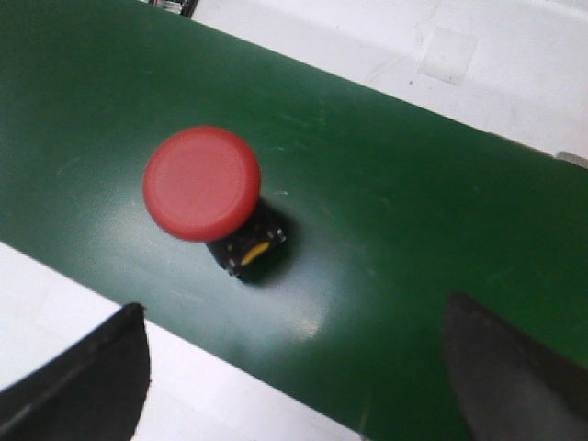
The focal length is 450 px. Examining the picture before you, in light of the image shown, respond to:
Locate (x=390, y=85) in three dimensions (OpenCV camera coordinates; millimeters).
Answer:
(67, -83, 305)

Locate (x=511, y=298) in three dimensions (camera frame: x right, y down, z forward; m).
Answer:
(0.095, 0.038, 0.197)

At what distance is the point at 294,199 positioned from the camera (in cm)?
21.6

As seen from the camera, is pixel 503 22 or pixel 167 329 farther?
pixel 503 22

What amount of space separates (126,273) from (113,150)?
0.06m

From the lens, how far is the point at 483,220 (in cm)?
20.7

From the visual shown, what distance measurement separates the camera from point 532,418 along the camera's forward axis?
3.05 inches

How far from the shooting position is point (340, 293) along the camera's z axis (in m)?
0.20

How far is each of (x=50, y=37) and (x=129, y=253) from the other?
13.4 centimetres

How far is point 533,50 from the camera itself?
308 millimetres

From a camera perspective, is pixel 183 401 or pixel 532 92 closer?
pixel 183 401

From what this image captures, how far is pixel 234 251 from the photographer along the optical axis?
7.14 inches

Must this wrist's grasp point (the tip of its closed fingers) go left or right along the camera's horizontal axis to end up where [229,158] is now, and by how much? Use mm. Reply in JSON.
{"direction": "left", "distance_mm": 23}

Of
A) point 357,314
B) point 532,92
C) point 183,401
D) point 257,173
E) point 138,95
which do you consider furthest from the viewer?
point 532,92

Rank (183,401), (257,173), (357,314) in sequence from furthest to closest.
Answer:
(183,401) > (357,314) > (257,173)

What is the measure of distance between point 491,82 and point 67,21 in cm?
26.3

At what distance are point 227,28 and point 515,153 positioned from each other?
213 millimetres

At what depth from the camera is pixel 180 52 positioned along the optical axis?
242 millimetres

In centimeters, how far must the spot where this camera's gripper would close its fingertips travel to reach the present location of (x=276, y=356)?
8.7

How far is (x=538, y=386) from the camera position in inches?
2.95

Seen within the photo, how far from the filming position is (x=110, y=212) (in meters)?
0.22

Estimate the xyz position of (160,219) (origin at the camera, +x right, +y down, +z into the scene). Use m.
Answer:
(-0.041, 0.003, 0.143)

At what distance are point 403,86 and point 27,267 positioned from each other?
0.891 feet

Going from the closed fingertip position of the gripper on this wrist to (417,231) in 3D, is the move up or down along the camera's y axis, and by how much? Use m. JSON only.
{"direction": "up", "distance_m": 0.022}

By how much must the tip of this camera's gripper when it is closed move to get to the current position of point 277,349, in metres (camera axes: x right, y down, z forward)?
(-0.009, 0.029, 0.081)

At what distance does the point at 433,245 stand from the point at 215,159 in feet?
0.37

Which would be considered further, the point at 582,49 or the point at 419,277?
the point at 582,49
